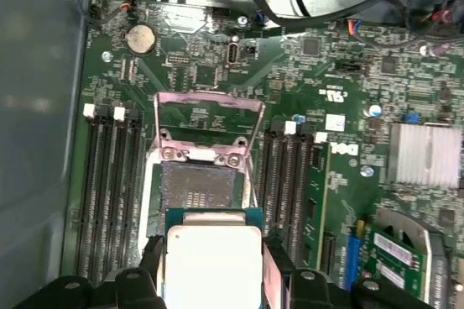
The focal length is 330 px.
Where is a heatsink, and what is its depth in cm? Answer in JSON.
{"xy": [424, 151], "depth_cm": 23.0}
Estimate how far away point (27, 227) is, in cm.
18.4
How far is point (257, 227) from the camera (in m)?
0.151
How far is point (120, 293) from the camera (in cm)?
9.6
